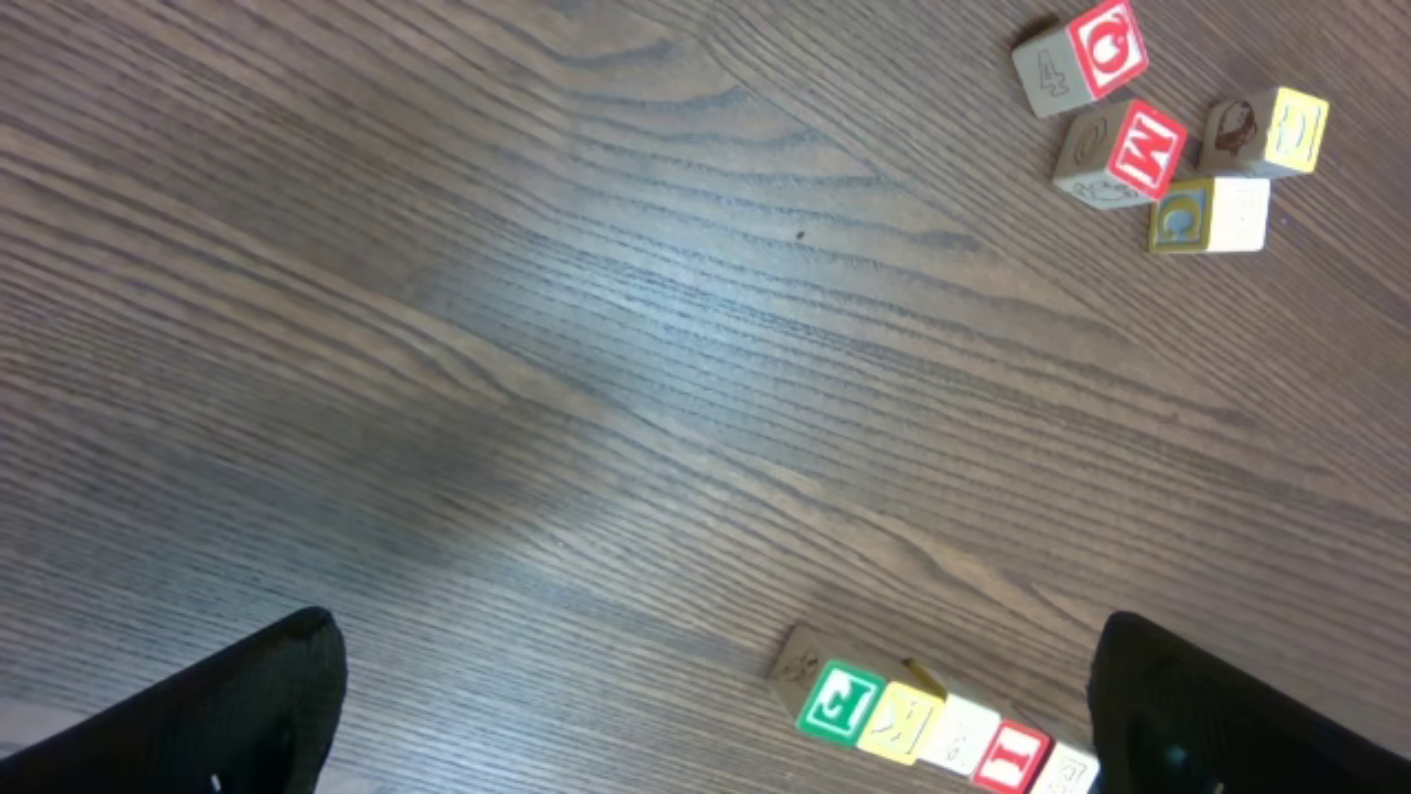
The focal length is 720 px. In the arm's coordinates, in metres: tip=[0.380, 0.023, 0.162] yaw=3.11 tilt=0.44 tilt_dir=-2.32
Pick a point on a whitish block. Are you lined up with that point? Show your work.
Whitish block: at (1213, 210)
Spot straight below the gripper: (564, 433)
Offset right in the image: about 0.259 m
Offset up in the image: about 0.088 m
Image right, in the arm's axes = (cos(yaw), sin(yaw)) = (cos(3.11), sin(3.11)) = (-1.000, 0.032)
Image up, in the arm's axes = (-sin(yaw), cos(yaw)) = (-0.032, -1.000)
Move = offset right * image right + offset up * image up = 0.259 * (-1.000, 0.032) + 0.088 * (-0.032, -1.000) = (-0.262, -0.080) m
New position = tip + move = (0.380, 0.023) + (-0.262, -0.080) = (0.118, -0.057) m
Distance to move = sqrt((-0.262)^2 + (-0.080)^2) = 0.274 m
Lined up (within 0.02 m)? 0.274 >= 0.02, so no
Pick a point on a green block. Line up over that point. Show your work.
Green block: at (845, 695)
Spot straight below the gripper: (564, 433)
Offset right in the image: about 0.101 m
Offset up in the image: about -0.100 m
Image right, in the arm's axes = (cos(yaw), sin(yaw)) = (cos(3.11), sin(3.11)) = (-1.000, 0.032)
Image up, in the arm's axes = (-sin(yaw), cos(yaw)) = (-0.032, -1.000)
Move = offset right * image right + offset up * image up = 0.101 * (-1.000, 0.032) + (-0.100) * (-0.032, -1.000) = (-0.098, 0.103) m
New position = tip + move = (0.380, 0.023) + (-0.098, 0.103) = (0.282, 0.126) m
Distance to move = sqrt((-0.098)^2 + 0.103^2) = 0.142 m
Already lined up (within 0.02 m)? 0.142 >= 0.02, so no
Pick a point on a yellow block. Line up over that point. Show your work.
Yellow block: at (905, 720)
Spot straight below the gripper: (564, 433)
Offset right in the image: about 0.128 m
Offset up in the image: about -0.114 m
Image right, in the arm's axes = (cos(yaw), sin(yaw)) = (cos(3.11), sin(3.11)) = (-1.000, 0.032)
Image up, in the arm's axes = (-sin(yaw), cos(yaw)) = (-0.032, -1.000)
Move = offset right * image right + offset up * image up = 0.128 * (-1.000, 0.032) + (-0.114) * (-0.032, -1.000) = (-0.124, 0.118) m
New position = tip + move = (0.380, 0.023) + (-0.124, 0.118) = (0.256, 0.141) m
Distance to move = sqrt((-0.124)^2 + 0.118^2) = 0.171 m
Already lined up (within 0.02 m)? 0.171 >= 0.02, so no
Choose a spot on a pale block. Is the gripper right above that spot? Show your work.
Pale block: at (1118, 157)
Spot straight below the gripper: (564, 433)
Offset right in the image: about 0.207 m
Offset up in the image: about 0.106 m
Image right, in the arm's axes = (cos(yaw), sin(yaw)) = (cos(3.11), sin(3.11)) = (-1.000, 0.032)
Image up, in the arm's axes = (-sin(yaw), cos(yaw)) = (-0.032, -1.000)
Move = offset right * image right + offset up * image up = 0.207 * (-1.000, 0.032) + 0.106 * (-0.032, -1.000) = (-0.210, -0.099) m
New position = tip + move = (0.380, 0.023) + (-0.210, -0.099) = (0.170, -0.076) m
Distance to move = sqrt((-0.210)^2 + (-0.099)^2) = 0.232 m
Lined up (within 0.02 m)? 0.232 >= 0.02, so no
